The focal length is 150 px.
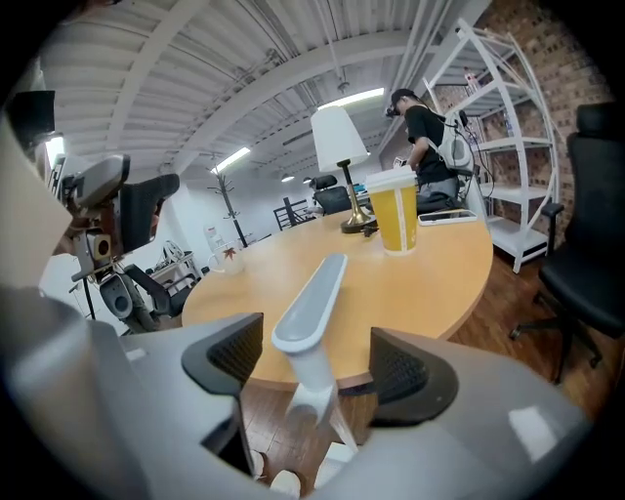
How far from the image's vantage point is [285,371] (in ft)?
0.356

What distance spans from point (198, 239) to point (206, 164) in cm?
222.8

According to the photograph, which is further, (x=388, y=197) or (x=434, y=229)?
(x=434, y=229)

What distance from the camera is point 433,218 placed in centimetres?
31.4

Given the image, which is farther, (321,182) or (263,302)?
(321,182)

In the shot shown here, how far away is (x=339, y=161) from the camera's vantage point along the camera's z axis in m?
0.353

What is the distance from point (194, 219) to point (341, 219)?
3805 mm

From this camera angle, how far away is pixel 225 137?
2615 millimetres

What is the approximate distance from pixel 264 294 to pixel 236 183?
5.686 m

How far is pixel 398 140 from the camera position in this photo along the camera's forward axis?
365.7 cm

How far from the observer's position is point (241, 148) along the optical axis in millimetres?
2548

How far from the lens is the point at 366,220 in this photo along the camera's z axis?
1.418 ft

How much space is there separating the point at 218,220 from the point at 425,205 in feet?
15.635

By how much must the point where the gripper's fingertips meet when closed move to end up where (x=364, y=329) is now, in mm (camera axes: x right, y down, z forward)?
(57, 30, 23)

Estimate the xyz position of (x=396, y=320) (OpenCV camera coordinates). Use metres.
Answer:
(0.081, 0.074, 0.125)

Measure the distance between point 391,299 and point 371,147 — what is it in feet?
20.705

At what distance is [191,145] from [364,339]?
146.89 inches

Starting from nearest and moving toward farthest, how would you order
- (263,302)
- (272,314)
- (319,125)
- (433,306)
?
(433,306), (272,314), (263,302), (319,125)

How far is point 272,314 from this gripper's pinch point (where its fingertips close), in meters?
0.110

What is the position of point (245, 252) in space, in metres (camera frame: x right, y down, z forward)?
(-0.334, 0.036, 0.681)

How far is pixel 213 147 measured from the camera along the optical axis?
9.186 ft

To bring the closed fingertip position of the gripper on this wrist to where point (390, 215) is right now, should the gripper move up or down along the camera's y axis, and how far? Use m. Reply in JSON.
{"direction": "up", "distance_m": 0.098}

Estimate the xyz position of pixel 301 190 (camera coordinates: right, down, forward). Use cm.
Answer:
(-49.9, -209.7, 549.5)

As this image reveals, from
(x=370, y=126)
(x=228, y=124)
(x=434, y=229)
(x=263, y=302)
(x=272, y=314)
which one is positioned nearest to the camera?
(x=272, y=314)

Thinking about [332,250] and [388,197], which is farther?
[332,250]

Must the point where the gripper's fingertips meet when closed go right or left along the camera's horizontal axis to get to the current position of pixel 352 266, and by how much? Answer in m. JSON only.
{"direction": "right", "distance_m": 0.074}

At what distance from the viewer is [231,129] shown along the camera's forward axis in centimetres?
245.2
